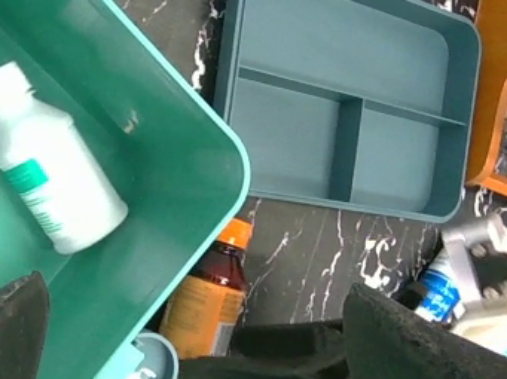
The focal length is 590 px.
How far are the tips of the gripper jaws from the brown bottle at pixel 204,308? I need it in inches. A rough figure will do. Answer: Roughly 8 in.
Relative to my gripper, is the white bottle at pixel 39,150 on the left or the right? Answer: Left, that's it.
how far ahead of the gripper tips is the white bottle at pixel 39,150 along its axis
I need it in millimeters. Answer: Close to 130 mm.
